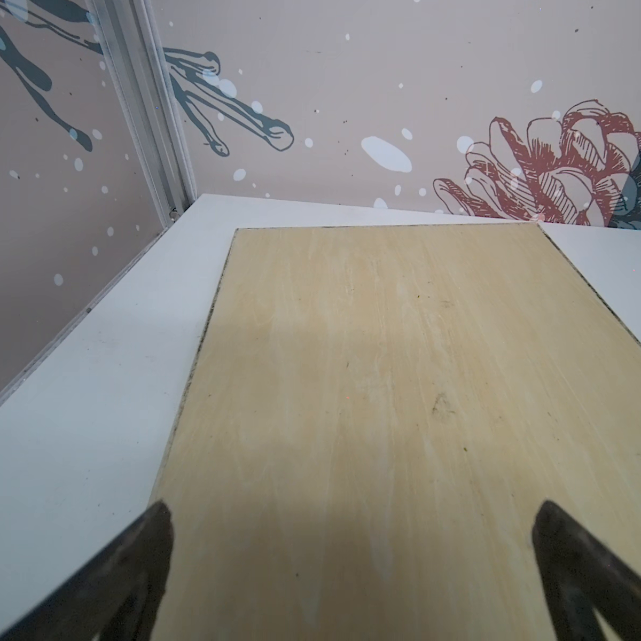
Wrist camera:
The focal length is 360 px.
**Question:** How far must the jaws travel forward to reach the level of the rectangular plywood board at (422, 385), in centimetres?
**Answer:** 11.7 centimetres

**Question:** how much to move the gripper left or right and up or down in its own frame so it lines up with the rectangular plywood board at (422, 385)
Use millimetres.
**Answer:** 44 millimetres to the right / 49 millimetres down

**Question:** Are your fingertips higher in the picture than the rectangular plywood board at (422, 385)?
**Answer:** no

